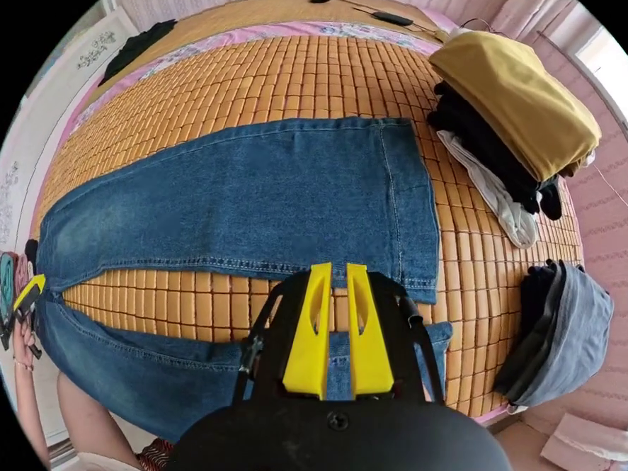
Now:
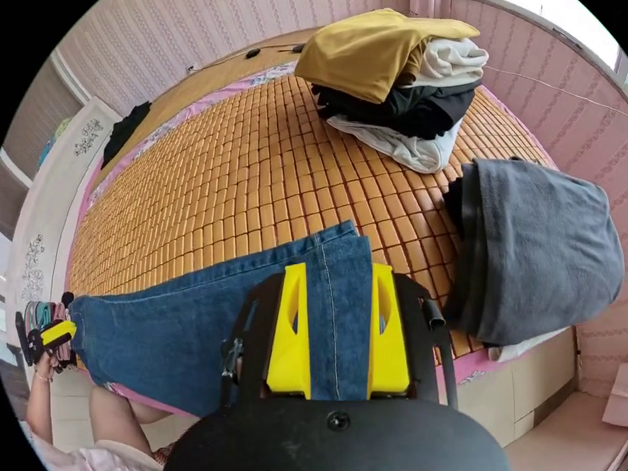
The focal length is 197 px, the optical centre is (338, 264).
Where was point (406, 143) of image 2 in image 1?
[511, 207]
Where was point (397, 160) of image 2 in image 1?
[500, 221]
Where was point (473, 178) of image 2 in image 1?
[560, 284]
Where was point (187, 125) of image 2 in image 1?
[226, 52]
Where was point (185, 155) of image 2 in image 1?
[219, 91]
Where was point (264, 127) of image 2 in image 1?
[351, 98]
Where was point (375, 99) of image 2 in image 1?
[538, 174]
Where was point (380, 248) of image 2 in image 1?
[473, 318]
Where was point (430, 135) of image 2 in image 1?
[532, 210]
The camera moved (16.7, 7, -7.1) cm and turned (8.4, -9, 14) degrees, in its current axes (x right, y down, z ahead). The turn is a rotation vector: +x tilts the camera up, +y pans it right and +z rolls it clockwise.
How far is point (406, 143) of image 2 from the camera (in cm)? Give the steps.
In image 1: (511, 207)
Lens distortion: too large to triangulate
Depth by eye ≈ 27.2 cm
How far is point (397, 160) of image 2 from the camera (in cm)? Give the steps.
In image 1: (500, 221)
Lens distortion: too large to triangulate
Depth by eye ≈ 27.6 cm
